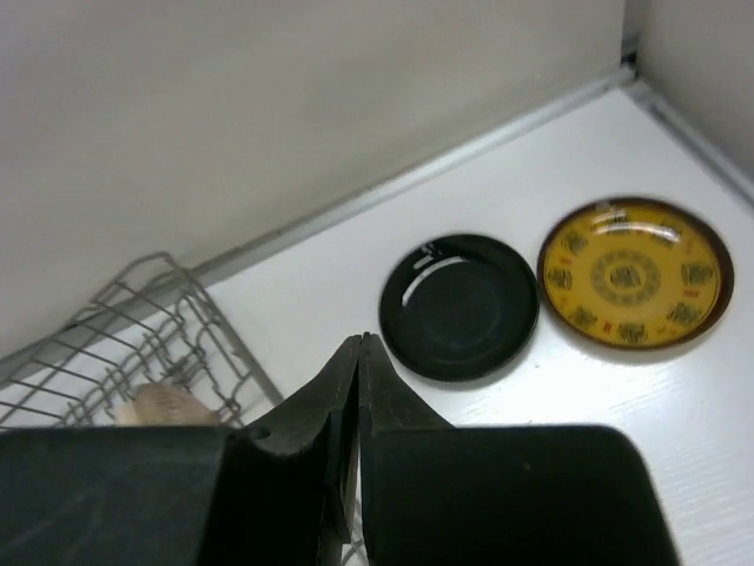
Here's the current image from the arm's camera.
Q1. For this image, determine the depth of the yellow patterned plate at 634,280.
A1. 38.6 centimeters

Q2. my fingertips and the glossy black plate at 460,307: how far apart?
A2. 28.5 centimeters

Q3. Could you work out how far sideways the hand needs to shift to line up with the yellow patterned plate at 634,280?
A3. right by 21.9 centimeters

